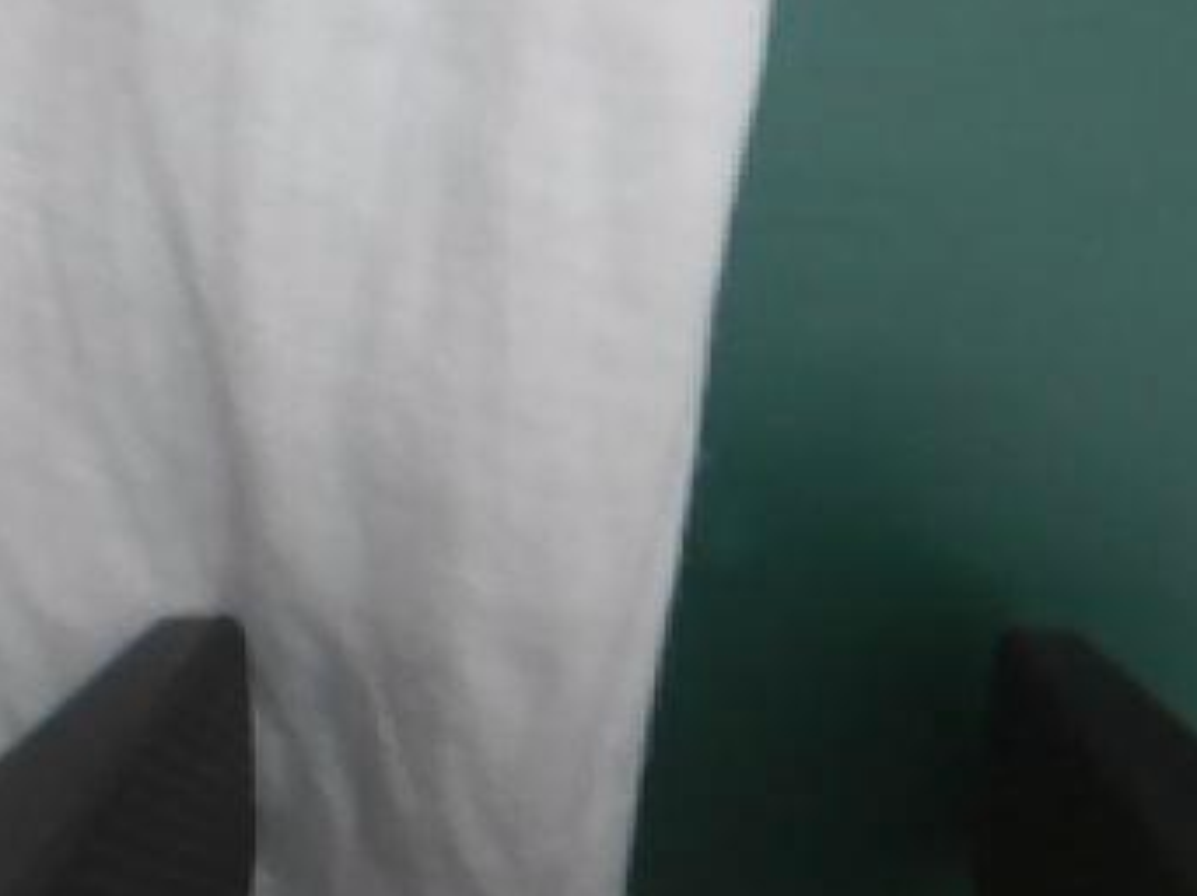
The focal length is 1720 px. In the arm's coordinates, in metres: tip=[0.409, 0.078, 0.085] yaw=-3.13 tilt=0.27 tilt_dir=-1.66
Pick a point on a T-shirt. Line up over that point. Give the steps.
T-shirt: at (110, 166)
Spot straight below the gripper: (613, 730)
Gap right in the image ≈ -0.036 m
Gap up in the image ≈ 0.040 m
Image right, in the arm's axes = (cos(yaw), sin(yaw)) = (cos(-3.13), sin(-3.13)) = (-1.000, -0.012)
Image up, in the arm's axes = (-sin(yaw), cos(yaw)) = (0.012, -1.000)
Move = gap right × image right + gap up × image up = -0.036 × (-1.000, -0.012) + 0.040 × (0.012, -1.000) = (0.036, -0.040) m
Target = tip + move = (0.409, 0.078) + (0.036, -0.040) = (0.445, 0.038) m
Length of the move = √(0.036² + (-0.040)²) = 0.054 m
Already lined up (within 0.02 m)? 0.054 ≥ 0.02, so no
